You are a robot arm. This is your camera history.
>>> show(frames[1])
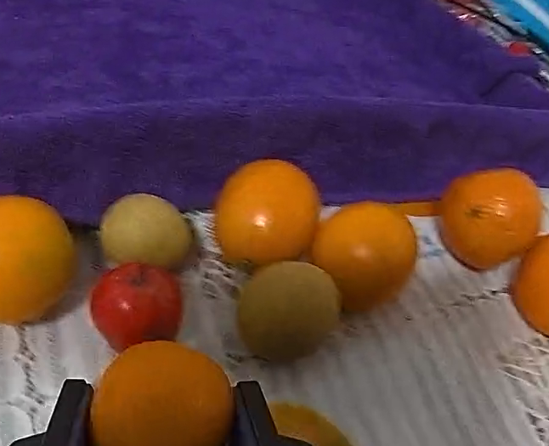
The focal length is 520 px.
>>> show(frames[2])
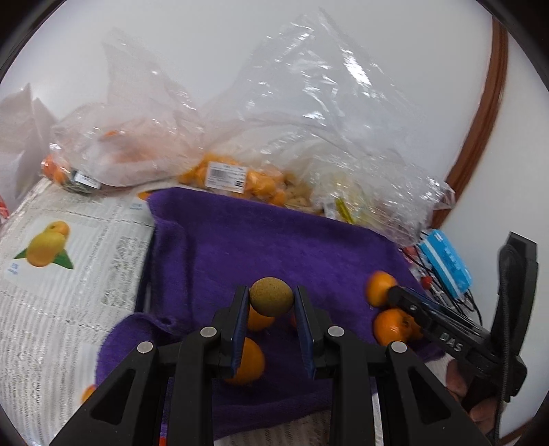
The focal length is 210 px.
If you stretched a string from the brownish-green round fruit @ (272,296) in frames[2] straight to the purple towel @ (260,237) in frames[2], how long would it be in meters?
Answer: 0.140 meters
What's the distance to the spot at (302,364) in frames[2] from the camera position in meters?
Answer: 0.147 meters
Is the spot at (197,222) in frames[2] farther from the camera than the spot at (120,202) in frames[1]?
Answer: yep
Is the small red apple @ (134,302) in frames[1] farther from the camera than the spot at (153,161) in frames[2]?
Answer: nope
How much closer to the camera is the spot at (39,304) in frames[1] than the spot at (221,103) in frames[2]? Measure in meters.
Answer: 0.051 meters
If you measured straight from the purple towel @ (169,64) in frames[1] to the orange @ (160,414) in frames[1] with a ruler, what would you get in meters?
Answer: 0.181 meters
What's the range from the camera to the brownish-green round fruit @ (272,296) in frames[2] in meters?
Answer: 0.110 meters
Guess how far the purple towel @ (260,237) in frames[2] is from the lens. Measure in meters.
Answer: 0.246 meters
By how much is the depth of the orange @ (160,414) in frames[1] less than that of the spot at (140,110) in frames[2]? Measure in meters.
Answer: 0.047 meters
